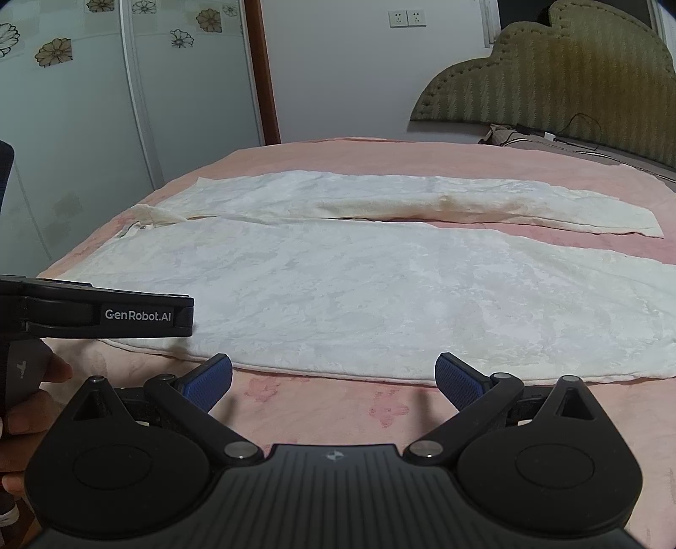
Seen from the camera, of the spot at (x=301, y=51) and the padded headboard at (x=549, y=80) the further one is the spot at (x=301, y=51).
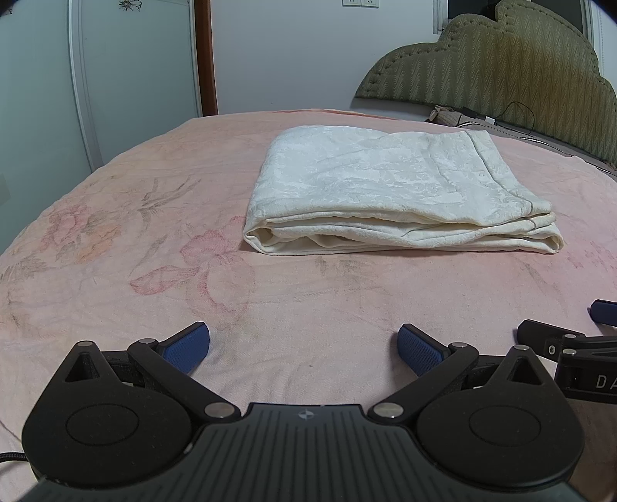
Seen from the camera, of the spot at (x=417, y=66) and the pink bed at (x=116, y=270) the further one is the spot at (x=417, y=66).
